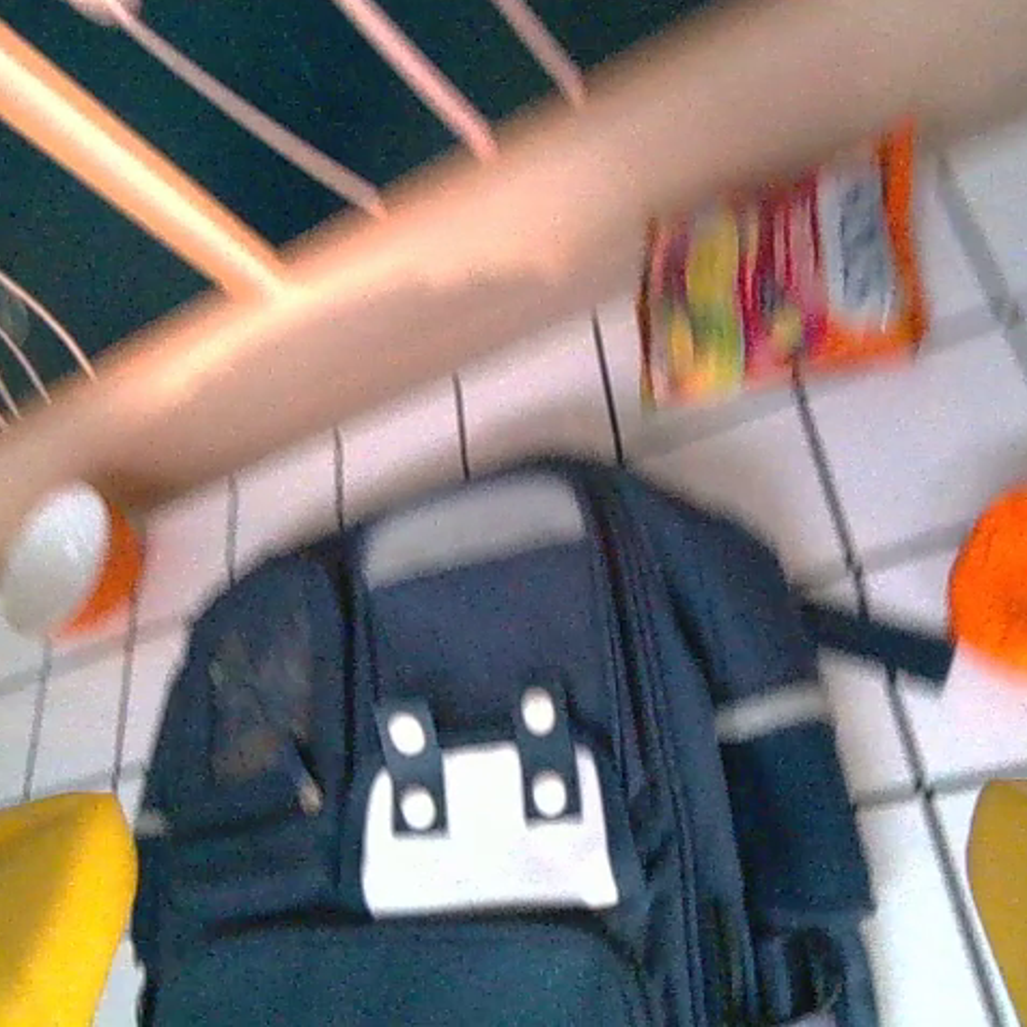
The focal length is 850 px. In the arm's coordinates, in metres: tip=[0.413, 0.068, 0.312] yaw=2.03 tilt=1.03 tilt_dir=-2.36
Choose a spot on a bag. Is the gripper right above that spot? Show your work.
Bag: pixel (446, 795)
Going straight down, the gripper lands at: (910, 921)
Gap right in the image ~ -0.166 m
Gap up in the image ~ 0.053 m
Image right, in the arm's axes = (cos(yaw), sin(yaw)) = (cos(2.03), sin(2.03)) = (-0.443, 0.896)
Image up, in the arm's axes = (-sin(yaw), cos(yaw)) = (-0.896, -0.443)
Move = gap right * image right + gap up * image up = -0.166 * (-0.443, 0.896) + 0.053 * (-0.896, -0.443) = (0.026, -0.172) m
Target = tip + move = (0.413, 0.068) + (0.026, -0.172) = (0.439, -0.104) m
Length of the move = sqrt(0.026**2 + (-0.172)**2) = 0.174 m
Lined up (within 0.02 m)? 0.174 >= 0.02, so no
